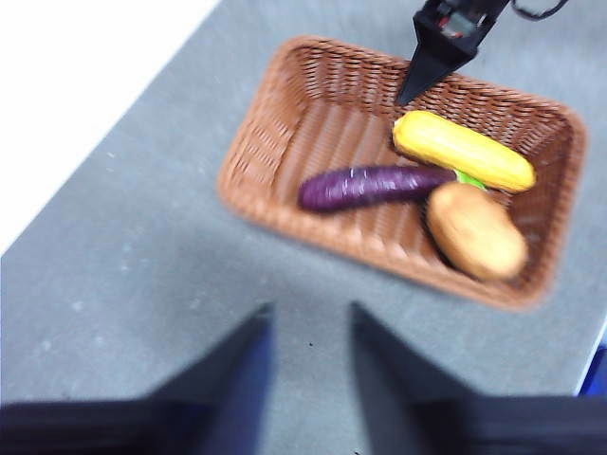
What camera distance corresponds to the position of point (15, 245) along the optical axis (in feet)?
2.270

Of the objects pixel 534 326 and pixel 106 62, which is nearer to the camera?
pixel 534 326

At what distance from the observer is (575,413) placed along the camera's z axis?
0.066m

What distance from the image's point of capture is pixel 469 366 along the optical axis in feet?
1.490

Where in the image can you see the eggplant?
[370,187]

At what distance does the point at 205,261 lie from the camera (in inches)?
23.13

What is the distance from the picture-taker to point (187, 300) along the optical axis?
1.871 ft

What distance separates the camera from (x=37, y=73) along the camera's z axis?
616 mm

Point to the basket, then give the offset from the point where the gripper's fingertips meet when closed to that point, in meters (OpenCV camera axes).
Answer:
(275, 151), offset (-0.041, -0.116, 0.364)

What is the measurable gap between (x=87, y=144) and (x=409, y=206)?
22.43 inches

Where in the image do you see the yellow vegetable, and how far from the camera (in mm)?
[463, 151], 445 mm

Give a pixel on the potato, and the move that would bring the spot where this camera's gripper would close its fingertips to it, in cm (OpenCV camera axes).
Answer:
(475, 230), offset (15.2, -2.5, 26.6)

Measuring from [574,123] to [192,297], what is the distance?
1.560 feet

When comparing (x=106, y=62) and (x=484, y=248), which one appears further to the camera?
(x=106, y=62)

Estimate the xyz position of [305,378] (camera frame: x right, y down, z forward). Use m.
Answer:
(-0.001, 0.040, 0.115)

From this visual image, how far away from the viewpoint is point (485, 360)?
0.453 meters

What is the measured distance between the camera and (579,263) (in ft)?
1.546

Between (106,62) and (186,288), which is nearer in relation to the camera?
(186,288)

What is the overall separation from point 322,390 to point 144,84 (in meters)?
0.810

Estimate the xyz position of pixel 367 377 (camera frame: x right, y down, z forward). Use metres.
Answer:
(0.011, 0.029, 0.085)

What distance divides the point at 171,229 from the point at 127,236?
72 mm
